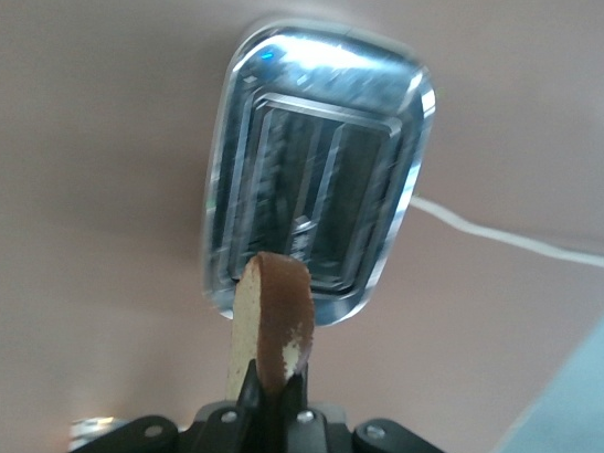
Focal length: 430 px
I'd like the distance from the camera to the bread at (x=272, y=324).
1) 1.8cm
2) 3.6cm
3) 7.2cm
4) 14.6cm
4
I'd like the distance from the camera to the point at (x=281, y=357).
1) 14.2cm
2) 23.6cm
1
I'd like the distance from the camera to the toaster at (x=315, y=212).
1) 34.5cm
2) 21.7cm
1
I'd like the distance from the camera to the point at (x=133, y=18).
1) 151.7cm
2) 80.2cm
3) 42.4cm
3
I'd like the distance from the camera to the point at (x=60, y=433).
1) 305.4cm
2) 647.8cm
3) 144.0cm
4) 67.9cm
4
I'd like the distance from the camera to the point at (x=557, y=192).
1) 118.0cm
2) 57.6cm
2
